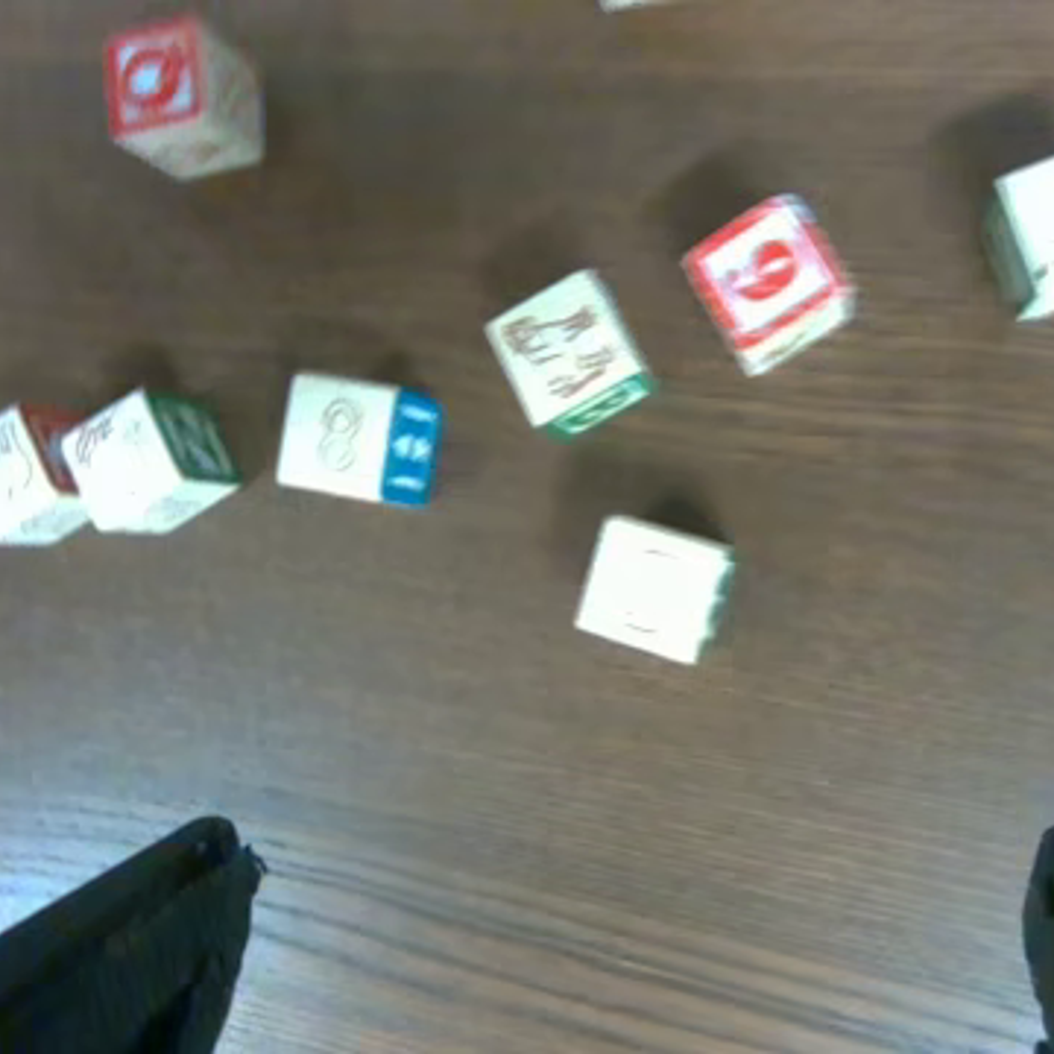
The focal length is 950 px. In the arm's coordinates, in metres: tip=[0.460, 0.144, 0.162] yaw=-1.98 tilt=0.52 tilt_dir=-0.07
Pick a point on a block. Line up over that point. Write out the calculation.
Block: at (768, 276)
Where the gripper would land: (750, 688)
Gap right in the image ≈ 0.007 m
Gap up in the image ≈ 0.104 m
Image right, in the arm's axes = (cos(yaw), sin(yaw)) = (cos(-1.98), sin(-1.98)) = (-0.398, -0.917)
Image up, in the arm's axes = (-sin(yaw), cos(yaw)) = (0.917, -0.398)
Move = gap right × image right + gap up × image up = 0.007 × (-0.398, -0.917) + 0.104 × (0.917, -0.398) = (0.093, -0.048) m
New position = tip + move = (0.460, 0.144) + (0.093, -0.048) = (0.553, 0.096) m
Distance to move = √(0.093² + (-0.048)²) = 0.105 m
Lined up to begin with (within 0.02 m)? 0.105 ≥ 0.02, so no
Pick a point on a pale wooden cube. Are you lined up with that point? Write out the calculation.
Pale wooden cube: at (150, 458)
Where the gripper would land: (750, 688)
Gap right in the image ≈ -0.165 m
Gap up in the image ≈ 0.062 m
Image right, in the arm's axes = (cos(yaw), sin(yaw)) = (cos(-1.98), sin(-1.98)) = (-0.398, -0.917)
Image up, in the arm's axes = (-sin(yaw), cos(yaw)) = (0.917, -0.398)
Move = gap right × image right + gap up × image up = -0.165 × (-0.398, -0.917) + 0.062 × (0.917, -0.398) = (0.123, 0.127) m
New position = tip + move = (0.460, 0.144) + (0.123, 0.127) = (0.583, 0.271) m
Distance to move = √(0.123² + 0.127²) = 0.177 m
Lined up (within 0.02 m)? 0.177 ≥ 0.02, so no
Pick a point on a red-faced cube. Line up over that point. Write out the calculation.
Red-faced cube: at (182, 83)
Where the gripper would land: (750, 688)
Gap right in the image ≈ -0.158 m
Gap up in the image ≈ 0.169 m
Image right, in the arm's axes = (cos(yaw), sin(yaw)) = (cos(-1.98), sin(-1.98)) = (-0.398, -0.917)
Image up, in the arm's axes = (-sin(yaw), cos(yaw)) = (0.917, -0.398)
Move = gap right × image right + gap up × image up = -0.158 × (-0.398, -0.917) + 0.169 × (0.917, -0.398) = (0.218, 0.078) m
New position = tip + move = (0.460, 0.144) + (0.218, 0.078) = (0.678, 0.222) m
Distance to move = √(0.218² + 0.078²) = 0.232 m
Lined up to begin with (within 0.02 m)? 0.232 ≥ 0.02, so no
